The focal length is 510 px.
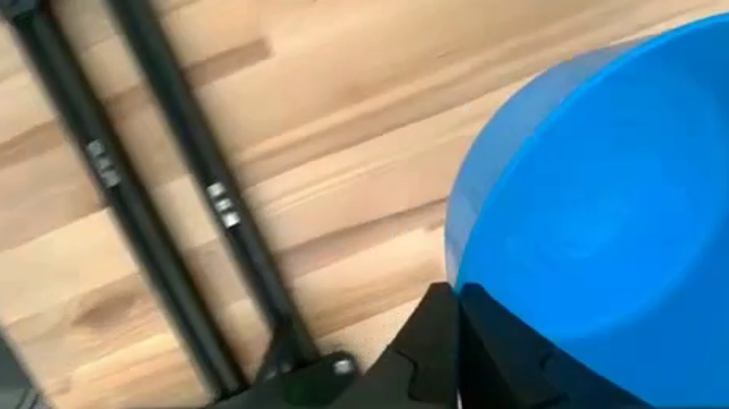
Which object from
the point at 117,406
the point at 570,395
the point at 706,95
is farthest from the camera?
the point at 117,406

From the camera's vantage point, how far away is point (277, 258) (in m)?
0.347

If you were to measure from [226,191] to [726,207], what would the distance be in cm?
26.2

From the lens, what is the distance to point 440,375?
2.59 inches

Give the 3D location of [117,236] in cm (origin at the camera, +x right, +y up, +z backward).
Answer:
(-15.4, -2.0, -33.6)

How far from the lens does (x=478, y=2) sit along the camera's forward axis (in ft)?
1.040

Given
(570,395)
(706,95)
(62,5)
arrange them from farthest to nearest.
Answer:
(62,5) → (706,95) → (570,395)

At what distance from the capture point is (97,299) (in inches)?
13.66

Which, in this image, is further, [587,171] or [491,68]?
[491,68]

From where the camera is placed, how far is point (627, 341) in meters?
0.156

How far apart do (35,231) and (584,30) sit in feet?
1.206

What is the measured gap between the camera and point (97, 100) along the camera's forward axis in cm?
32.0

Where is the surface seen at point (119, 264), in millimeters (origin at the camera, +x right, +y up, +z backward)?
(-156, -39, -341)

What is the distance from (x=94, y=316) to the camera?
350mm

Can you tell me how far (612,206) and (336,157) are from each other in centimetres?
20.4

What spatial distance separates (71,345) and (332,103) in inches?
9.32

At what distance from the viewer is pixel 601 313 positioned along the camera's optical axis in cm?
16.1

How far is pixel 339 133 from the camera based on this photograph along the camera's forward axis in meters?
0.331

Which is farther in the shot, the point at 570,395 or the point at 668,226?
the point at 668,226

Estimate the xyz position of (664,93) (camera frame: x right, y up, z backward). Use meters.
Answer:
(0.087, 0.032, -0.142)

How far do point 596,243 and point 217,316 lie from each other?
0.878ft

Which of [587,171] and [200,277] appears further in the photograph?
[200,277]

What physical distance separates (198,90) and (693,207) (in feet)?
0.913
